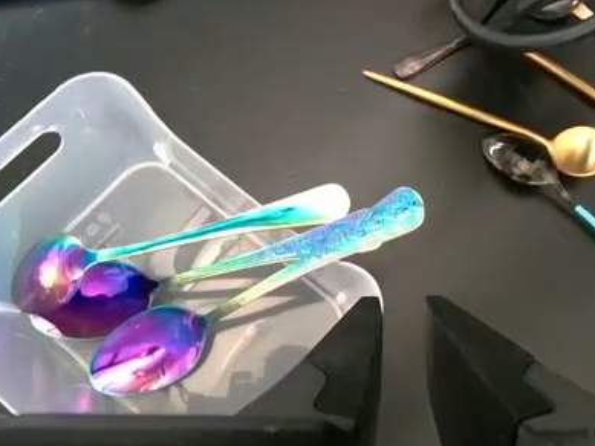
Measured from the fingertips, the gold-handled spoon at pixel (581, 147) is 27.1 cm away.
